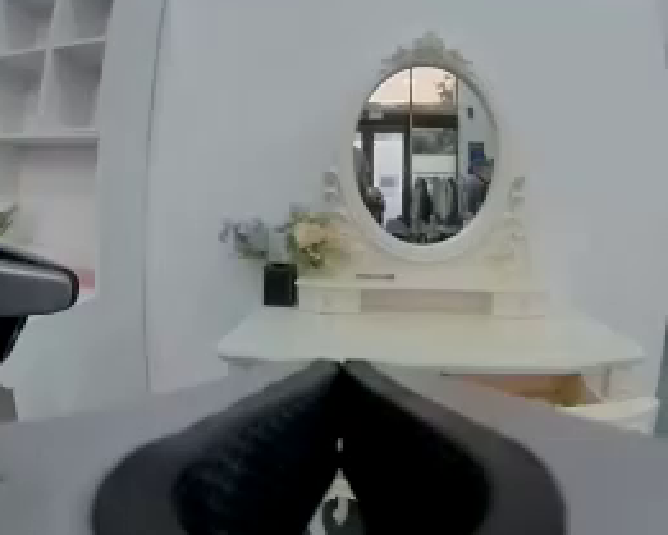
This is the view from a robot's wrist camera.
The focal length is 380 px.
Question: Between pixel 456,29 and pixel 182,380, which is nearer the lens?
Answer: pixel 456,29

Question: Which of these is closer to the viewer: pixel 116,290 or pixel 272,344?
Answer: pixel 272,344

Question: the depth at the table at 431,344?
Answer: 961 mm

Question: Say the depth of pixel 492,103.
Answer: 1101 mm

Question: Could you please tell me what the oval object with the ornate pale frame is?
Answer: It is a mirror.

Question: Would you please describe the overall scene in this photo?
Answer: A cream-colored dressing table with an oval mirror stands against a plain pale wall, with flowers in a dark container on its left side and a drawer pulled open on its right. White shelving is visible at the left, and the dark fingers of a gripper fill the lower foreground. The mirror reflects hanging clothes and what look like people in the room behind the camera.

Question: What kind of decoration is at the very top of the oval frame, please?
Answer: There is an ornate, carved-looking crest at the top of the frame.

